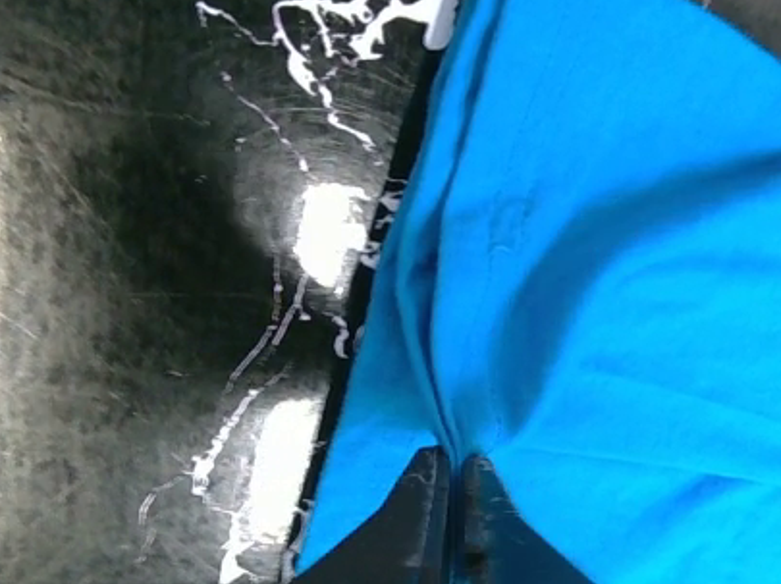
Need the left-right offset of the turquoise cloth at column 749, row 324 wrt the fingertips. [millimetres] right: 78 millimetres
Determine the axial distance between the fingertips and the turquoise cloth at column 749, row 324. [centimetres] about 6.0 centimetres
